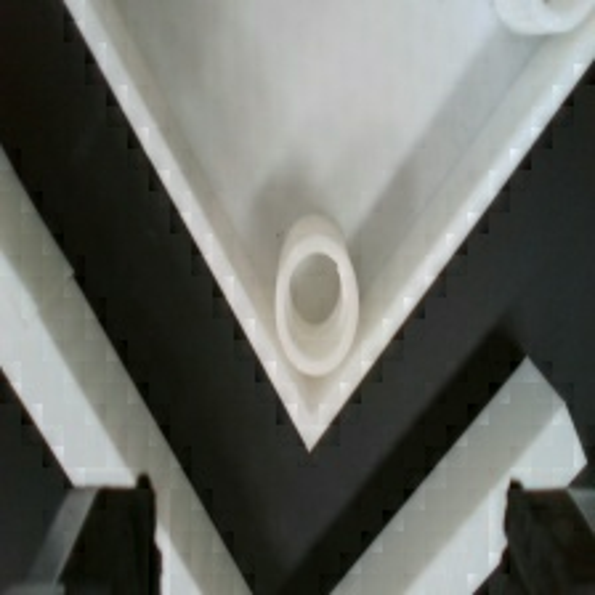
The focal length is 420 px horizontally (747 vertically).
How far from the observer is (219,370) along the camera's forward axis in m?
0.194

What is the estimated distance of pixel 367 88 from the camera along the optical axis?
0.176m

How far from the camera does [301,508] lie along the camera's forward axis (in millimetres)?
207

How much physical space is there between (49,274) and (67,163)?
27 millimetres

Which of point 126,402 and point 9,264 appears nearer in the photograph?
point 9,264

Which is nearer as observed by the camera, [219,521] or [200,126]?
[200,126]

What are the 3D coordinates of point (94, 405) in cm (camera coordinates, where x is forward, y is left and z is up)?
(16.9, 8.3, -2.5)

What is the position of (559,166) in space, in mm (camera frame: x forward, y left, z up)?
(186, -114, 32)

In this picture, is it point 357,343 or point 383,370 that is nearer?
point 357,343

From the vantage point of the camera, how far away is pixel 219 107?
0.174 meters

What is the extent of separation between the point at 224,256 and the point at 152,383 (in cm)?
6.5

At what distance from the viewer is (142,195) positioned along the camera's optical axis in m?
0.179

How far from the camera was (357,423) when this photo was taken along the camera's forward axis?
20.1 centimetres

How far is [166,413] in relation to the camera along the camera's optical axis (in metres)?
0.196

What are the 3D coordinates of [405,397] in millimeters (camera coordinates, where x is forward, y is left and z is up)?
(199, -49, -28)

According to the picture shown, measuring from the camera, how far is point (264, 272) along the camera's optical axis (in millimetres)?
186

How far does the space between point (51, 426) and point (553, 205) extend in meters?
0.220

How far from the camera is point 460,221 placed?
0.515ft

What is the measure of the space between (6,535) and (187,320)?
0.377 feet

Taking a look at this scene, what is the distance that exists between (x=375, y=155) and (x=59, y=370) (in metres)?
0.137

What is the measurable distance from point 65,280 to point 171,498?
70 millimetres
